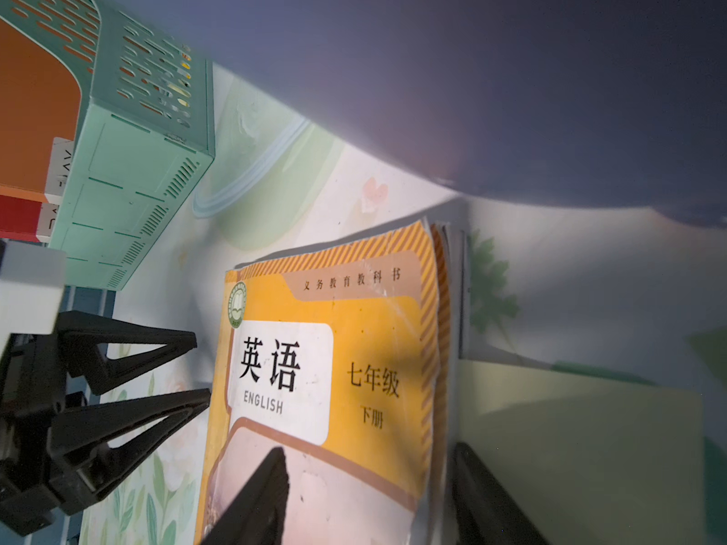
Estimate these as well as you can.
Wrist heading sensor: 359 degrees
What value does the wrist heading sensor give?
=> 359 degrees
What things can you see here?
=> Textbook, mint green holder, pale green square, black gripper, large bluish-grey object
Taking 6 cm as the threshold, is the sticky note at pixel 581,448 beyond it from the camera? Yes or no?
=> Yes
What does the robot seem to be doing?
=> Reaching for or grasping a textbook
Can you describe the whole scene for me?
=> A yellow English textbook with Chinese writing on its cover lies on a light surface printed with plants. Black gripper fingers reach in from the left and two dark fingertips come up from the bottom edge. A mint green slotted holder stands at the upper left, a pale green square lies to the right, and a large bluish-grey object covers the top.
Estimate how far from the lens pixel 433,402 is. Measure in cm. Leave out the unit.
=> 10.4
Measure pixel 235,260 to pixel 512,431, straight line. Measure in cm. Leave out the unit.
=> 20.7
